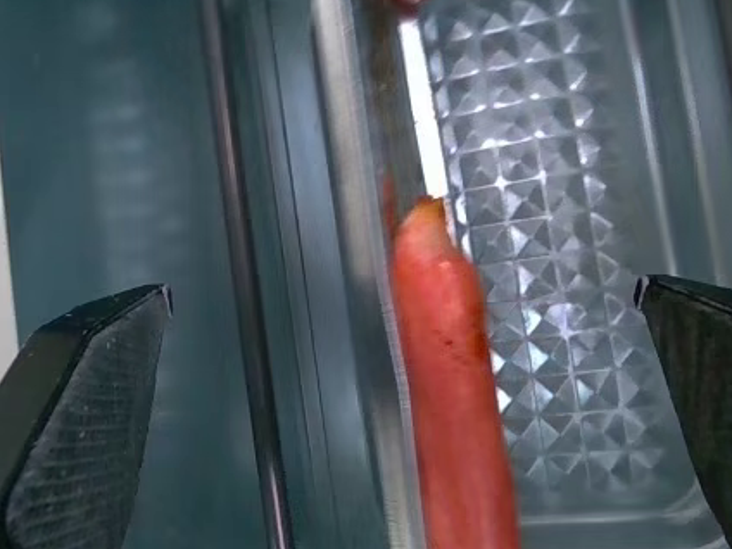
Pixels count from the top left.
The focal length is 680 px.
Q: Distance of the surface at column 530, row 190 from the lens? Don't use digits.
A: three hundred fifteen millimetres
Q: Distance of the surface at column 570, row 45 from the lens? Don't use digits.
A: three hundred four millimetres
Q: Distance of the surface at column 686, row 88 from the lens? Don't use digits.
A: two hundred eighty-seven millimetres
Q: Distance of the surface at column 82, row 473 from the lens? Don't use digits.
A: sixty-eight millimetres
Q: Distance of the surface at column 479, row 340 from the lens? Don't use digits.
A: one hundred eighteen millimetres
